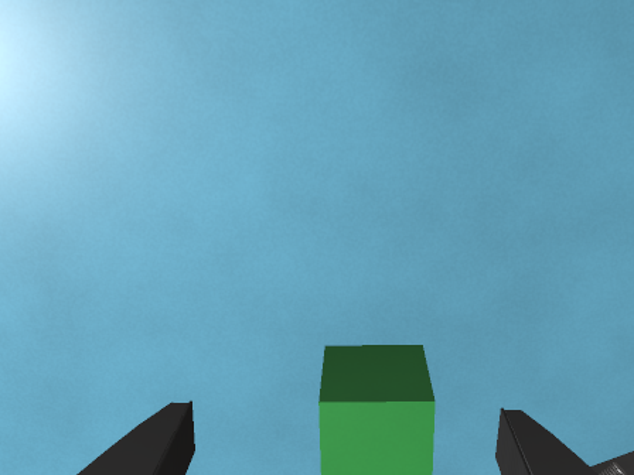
measured depth of the block seen at (375, 421): 0.127 m
the spot at pixel (65, 468) depth value: 0.167 m
range to the spot at pixel (357, 55): 0.128 m
the spot at pixel (466, 448) or the spot at pixel (364, 55) farther away: the spot at pixel (466, 448)
distance between the spot at pixel (65, 468) and the block seen at (375, 421): 0.094 m
